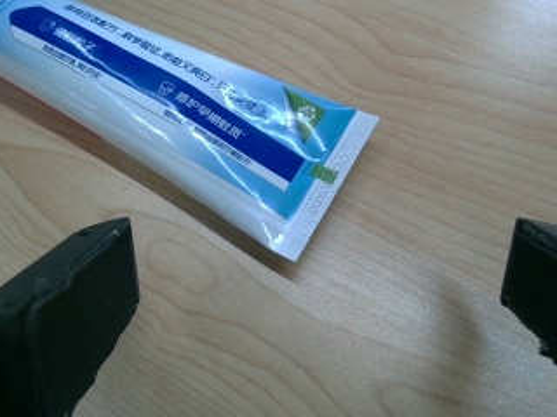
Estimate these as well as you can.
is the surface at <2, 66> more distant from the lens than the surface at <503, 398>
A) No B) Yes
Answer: B
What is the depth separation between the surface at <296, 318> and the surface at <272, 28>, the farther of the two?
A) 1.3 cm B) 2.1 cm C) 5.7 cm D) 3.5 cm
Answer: C
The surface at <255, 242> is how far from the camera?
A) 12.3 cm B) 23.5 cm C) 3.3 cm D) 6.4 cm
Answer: A
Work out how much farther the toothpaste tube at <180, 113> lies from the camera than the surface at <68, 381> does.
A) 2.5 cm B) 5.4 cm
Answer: B
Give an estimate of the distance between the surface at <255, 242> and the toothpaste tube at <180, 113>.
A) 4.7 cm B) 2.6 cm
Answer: A
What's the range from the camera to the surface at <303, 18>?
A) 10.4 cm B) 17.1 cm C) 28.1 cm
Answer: B
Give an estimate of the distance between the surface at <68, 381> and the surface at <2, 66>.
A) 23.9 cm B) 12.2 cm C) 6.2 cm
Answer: B
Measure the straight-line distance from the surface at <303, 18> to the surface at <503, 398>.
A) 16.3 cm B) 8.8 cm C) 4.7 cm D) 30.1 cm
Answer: A
